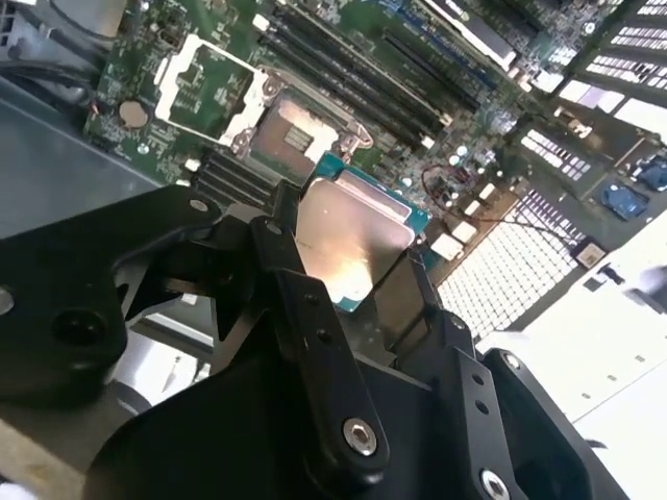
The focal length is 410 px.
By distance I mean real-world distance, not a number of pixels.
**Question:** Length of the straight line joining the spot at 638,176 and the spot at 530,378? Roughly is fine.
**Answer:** 181 millimeters

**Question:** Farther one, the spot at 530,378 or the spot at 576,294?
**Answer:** the spot at 576,294

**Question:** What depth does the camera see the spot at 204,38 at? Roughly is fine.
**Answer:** 288 millimeters

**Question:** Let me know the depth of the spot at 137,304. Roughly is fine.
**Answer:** 92 millimeters

